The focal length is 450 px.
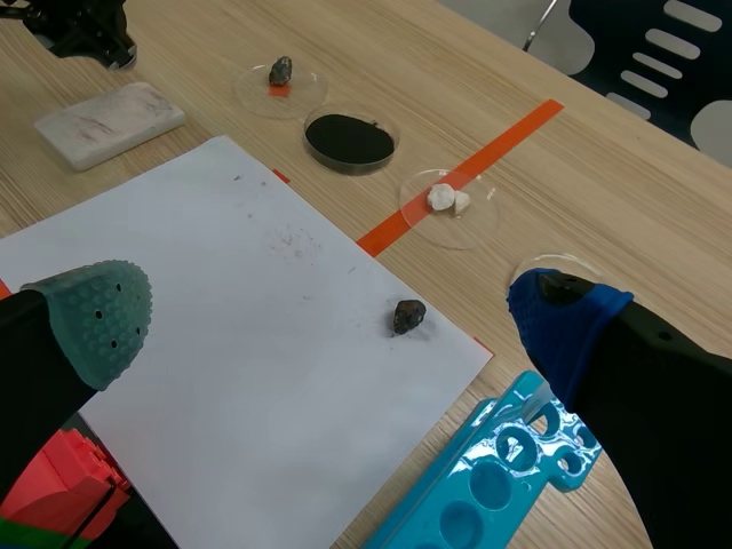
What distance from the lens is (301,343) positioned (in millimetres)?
296

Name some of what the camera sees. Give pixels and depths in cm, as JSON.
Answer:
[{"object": "paper sheet", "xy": [230, 332], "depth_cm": 29.3}]

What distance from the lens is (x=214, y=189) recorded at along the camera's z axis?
35.9 cm

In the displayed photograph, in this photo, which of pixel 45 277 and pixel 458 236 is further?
pixel 458 236

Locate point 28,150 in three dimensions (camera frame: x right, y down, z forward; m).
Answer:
(-0.278, -0.098, 0.355)

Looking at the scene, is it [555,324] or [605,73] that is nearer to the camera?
[555,324]

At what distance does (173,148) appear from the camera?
37.8cm

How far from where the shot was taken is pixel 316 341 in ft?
0.977

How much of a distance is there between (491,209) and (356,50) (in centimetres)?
25.5

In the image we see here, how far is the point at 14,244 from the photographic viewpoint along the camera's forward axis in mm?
306

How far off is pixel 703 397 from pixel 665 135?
0.536 metres

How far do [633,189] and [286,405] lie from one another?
15.03 inches

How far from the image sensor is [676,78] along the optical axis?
37.07 inches

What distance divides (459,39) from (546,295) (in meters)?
0.538

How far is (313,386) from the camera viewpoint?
0.281m

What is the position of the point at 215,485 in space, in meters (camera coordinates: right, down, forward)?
(-0.086, 0.117, 0.242)

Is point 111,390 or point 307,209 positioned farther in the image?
point 307,209

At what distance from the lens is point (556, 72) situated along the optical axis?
53.5 cm
